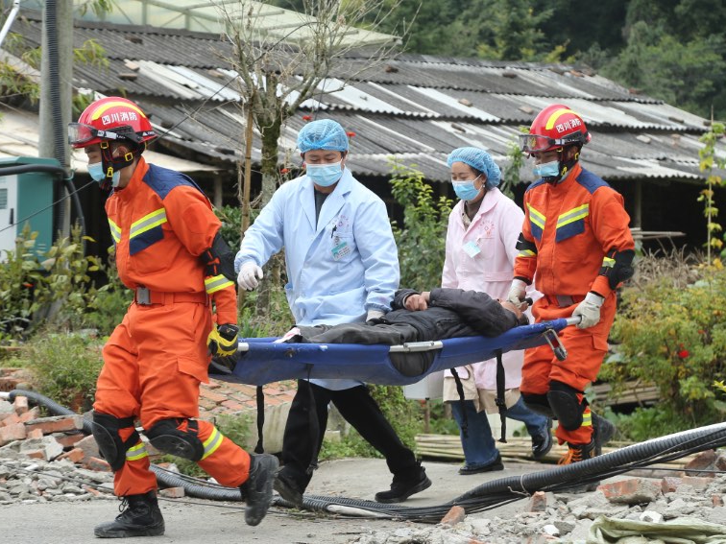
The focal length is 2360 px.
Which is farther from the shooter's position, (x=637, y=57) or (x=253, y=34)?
(x=637, y=57)

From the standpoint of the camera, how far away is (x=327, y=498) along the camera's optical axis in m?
12.6

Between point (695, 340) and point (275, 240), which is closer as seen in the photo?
point (275, 240)

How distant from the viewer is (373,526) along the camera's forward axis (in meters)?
11.8

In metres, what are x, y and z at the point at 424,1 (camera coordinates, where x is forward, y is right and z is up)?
(66.81, 1.76, 7.67)

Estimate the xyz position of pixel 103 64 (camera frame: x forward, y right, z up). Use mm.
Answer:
(27820, -3064, 2447)

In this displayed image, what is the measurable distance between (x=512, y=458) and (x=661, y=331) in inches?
158

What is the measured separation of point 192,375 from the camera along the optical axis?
10525 millimetres

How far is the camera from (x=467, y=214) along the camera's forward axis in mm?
15108

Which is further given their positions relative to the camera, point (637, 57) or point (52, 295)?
point (637, 57)

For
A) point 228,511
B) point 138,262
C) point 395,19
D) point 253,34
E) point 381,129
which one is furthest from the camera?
point 395,19

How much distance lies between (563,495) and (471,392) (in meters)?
2.50

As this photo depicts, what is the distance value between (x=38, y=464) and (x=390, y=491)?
234cm

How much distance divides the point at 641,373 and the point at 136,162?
1045 cm

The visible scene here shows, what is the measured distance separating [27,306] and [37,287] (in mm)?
192

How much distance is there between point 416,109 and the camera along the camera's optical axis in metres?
37.0

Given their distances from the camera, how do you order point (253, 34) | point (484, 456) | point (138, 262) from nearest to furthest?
point (138, 262)
point (484, 456)
point (253, 34)

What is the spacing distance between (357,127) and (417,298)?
20.4 meters

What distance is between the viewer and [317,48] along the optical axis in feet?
63.6

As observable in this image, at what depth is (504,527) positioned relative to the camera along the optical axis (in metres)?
10.7

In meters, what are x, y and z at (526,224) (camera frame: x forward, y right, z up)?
(13.64, 0.95, 0.28)

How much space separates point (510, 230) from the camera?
48.3 ft

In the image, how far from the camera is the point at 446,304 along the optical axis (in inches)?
486
